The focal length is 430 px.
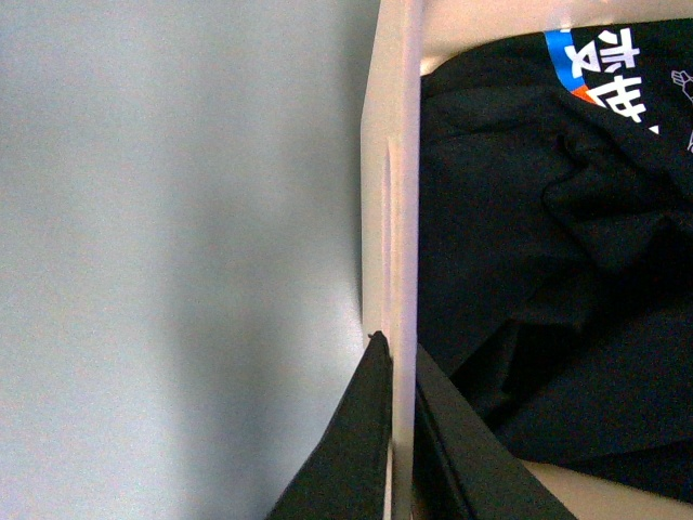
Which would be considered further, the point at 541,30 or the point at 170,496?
the point at 170,496

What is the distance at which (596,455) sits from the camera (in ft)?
0.672

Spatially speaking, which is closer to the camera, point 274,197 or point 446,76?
point 446,76

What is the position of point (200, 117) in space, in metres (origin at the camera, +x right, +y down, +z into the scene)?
(-0.092, -0.095, 0.275)

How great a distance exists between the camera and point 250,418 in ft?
1.005

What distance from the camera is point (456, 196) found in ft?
0.731

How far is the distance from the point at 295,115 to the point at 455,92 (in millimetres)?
106

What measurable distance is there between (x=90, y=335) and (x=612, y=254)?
331 mm

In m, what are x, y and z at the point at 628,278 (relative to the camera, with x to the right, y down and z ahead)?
(0.153, 0.007, 0.232)

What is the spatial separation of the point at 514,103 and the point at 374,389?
18.7 centimetres

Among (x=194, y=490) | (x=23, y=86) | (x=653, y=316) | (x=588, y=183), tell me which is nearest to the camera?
(x=653, y=316)

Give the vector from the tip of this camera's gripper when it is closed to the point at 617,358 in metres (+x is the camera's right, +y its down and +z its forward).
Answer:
(0.116, 0.024, 0.096)

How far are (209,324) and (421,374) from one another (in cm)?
24.3

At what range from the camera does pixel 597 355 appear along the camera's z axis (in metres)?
0.201

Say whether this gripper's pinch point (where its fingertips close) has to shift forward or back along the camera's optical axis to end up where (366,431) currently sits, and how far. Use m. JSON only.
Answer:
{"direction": "back", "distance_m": 0.034}

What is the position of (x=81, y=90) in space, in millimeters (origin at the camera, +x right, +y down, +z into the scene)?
(-168, -112, 272)

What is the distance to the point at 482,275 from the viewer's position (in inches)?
8.93

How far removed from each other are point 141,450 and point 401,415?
30.1 centimetres

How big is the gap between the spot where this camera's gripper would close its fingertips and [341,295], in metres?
0.192

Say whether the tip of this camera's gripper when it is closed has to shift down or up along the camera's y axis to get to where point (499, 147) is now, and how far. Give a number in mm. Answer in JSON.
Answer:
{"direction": "up", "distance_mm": 79}

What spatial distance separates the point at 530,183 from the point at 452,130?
0.168ft

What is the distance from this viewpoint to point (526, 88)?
21.0cm

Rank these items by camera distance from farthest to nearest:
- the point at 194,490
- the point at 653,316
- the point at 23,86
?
the point at 194,490
the point at 23,86
the point at 653,316

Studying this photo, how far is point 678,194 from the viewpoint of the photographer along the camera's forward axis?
220 millimetres

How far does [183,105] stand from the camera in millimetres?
274

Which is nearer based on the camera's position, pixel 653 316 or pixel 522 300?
pixel 653 316

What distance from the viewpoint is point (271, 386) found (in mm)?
303
